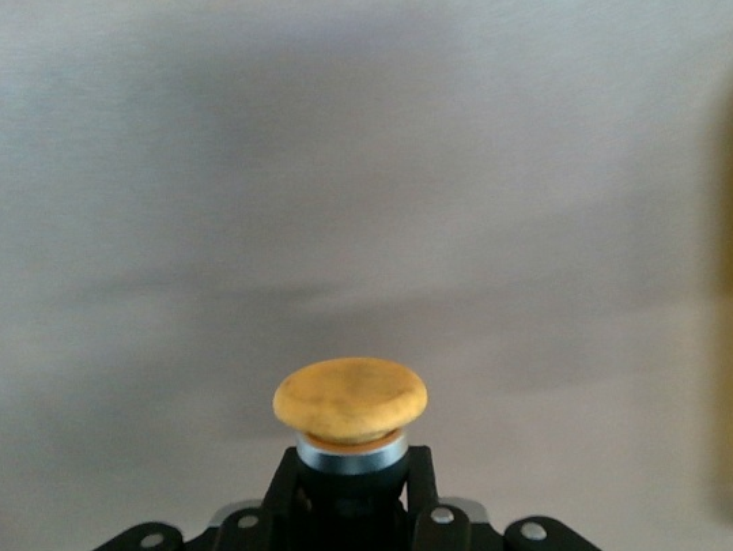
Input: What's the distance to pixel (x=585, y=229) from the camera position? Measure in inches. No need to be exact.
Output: Pixel (x=585, y=229) sits about 8 inches away.
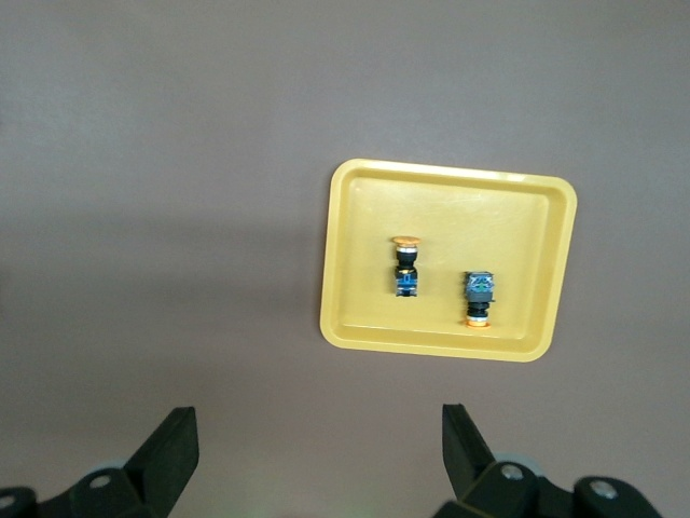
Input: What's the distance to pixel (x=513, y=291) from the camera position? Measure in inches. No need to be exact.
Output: Pixel (x=513, y=291) sits about 24 inches away.
